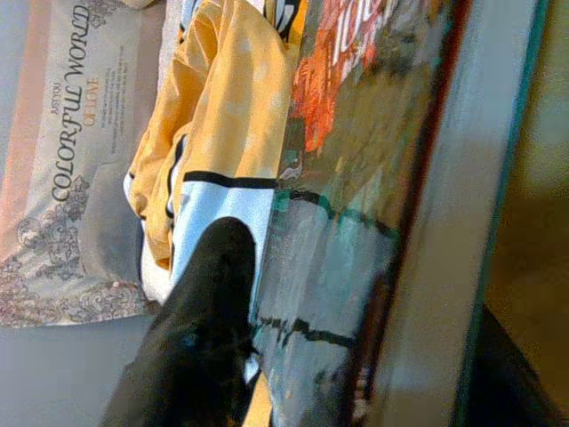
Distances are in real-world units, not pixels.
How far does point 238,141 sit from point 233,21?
0.099m

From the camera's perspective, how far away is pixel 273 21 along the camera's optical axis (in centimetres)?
28.4

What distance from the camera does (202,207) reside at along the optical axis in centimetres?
22.8

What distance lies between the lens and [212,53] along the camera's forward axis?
301mm

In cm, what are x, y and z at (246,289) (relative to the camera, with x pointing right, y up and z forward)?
(-0.8, -1.7, 7.9)

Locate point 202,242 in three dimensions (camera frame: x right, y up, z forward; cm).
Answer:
(-1.9, -0.8, 8.6)

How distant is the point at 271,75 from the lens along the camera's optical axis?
0.765 feet

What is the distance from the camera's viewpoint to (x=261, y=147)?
0.730 ft

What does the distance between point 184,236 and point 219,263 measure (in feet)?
0.518

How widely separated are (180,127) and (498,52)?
33.8cm

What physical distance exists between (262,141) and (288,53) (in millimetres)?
68

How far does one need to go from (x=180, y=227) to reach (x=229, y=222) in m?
0.149

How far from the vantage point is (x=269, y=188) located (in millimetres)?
217

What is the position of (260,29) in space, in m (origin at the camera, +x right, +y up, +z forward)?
(-0.016, 0.129, 0.257)

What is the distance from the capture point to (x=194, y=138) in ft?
0.857

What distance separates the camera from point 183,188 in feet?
0.786

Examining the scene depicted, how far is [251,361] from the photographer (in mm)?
83
